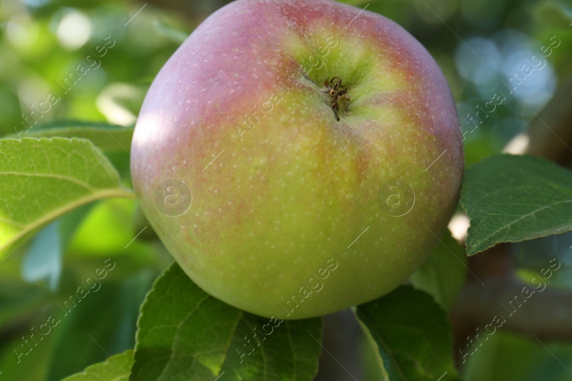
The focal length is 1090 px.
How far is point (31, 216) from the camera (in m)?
0.264
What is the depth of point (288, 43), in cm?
24.5
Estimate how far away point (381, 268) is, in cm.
23.9
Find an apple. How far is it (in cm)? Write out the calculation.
Position in the image: (299, 155)
Opposite edges: (131, 158), (462, 152)
Span in pixels = √((462 - 131)² + (158 - 152)²) = 331 px
Physical span ≈ 7.2 cm
Depth = focal length · physical span / span in pixels = 1090 · 7.2 / 331 = 23.7 cm
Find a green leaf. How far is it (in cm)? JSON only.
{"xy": [534, 201], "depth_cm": 23.6}
